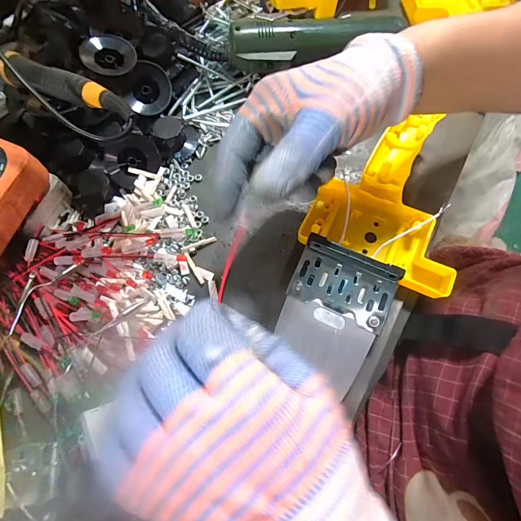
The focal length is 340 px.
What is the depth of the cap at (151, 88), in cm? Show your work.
Edge pixels: (147, 60), (147, 116)
Actual span ≈ 5.5 cm
Apparent span = 116 - 60 = 56 px
Distance = focal length × actual span / apparent span = 340 × 5.5 / 56 = 33.4 cm
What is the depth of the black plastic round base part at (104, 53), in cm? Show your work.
Edge pixels: (78, 55), (137, 55)
Actual span ≈ 5.5 cm
Apparent span = 137 - 78 = 59 px
Distance = focal length × actual span / apparent span = 340 × 5.5 / 59 = 31.7 cm
